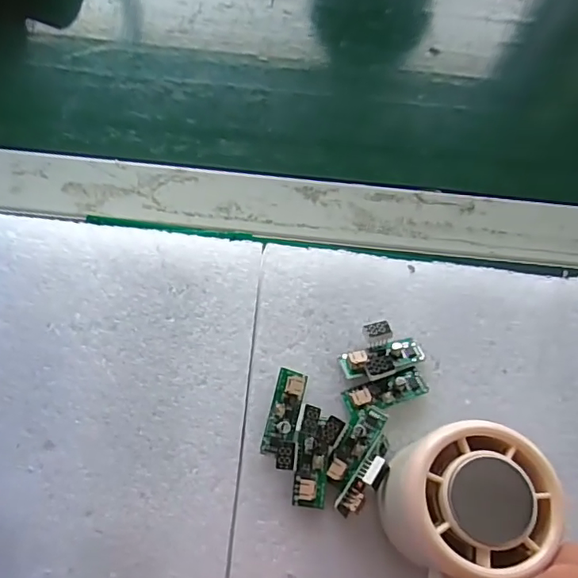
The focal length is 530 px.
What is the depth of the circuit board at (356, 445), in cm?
23.4
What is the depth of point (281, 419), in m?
0.233
